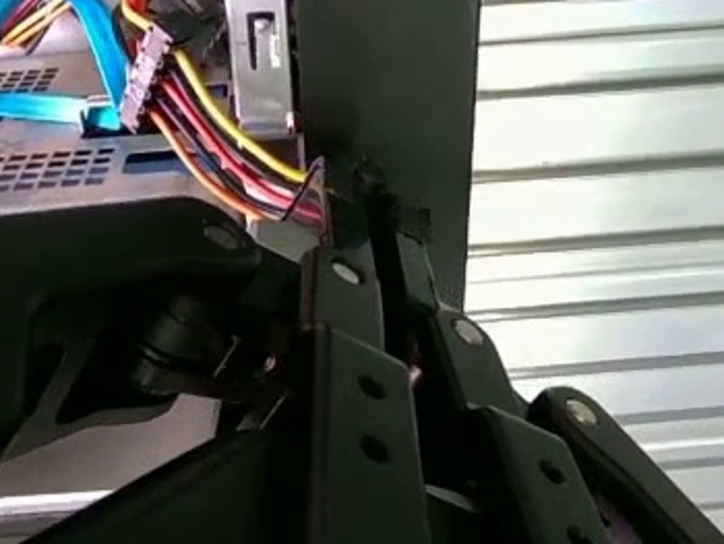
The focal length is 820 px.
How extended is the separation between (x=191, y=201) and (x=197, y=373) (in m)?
0.02

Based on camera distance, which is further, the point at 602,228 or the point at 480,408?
the point at 602,228

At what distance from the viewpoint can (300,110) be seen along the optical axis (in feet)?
0.56

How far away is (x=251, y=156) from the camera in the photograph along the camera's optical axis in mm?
165

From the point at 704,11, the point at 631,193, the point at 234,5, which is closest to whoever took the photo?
the point at 234,5

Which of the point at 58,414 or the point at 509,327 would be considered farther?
the point at 509,327

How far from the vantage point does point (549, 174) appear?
37.9cm

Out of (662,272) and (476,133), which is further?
(662,272)

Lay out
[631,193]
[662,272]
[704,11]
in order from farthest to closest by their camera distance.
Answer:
[662,272] > [631,193] > [704,11]

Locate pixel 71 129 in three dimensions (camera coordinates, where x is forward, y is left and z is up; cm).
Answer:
(25.1, 9.1, 4.5)

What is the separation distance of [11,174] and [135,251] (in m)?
0.15

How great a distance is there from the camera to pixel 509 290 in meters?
0.41

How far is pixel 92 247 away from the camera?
94mm

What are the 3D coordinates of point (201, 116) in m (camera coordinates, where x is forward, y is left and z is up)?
(0.162, 0.032, 0.031)

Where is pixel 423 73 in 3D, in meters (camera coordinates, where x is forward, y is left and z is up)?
(0.165, -0.012, 0.040)

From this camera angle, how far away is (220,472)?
0.08 meters

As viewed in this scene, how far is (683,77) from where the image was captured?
1.181ft

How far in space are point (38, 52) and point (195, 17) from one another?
0.610ft

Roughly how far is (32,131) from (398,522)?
217mm

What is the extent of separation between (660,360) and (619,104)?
0.15 metres

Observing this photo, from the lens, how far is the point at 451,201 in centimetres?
18.2

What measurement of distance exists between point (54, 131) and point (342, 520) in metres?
0.21

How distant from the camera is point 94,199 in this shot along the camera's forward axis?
0.690 ft
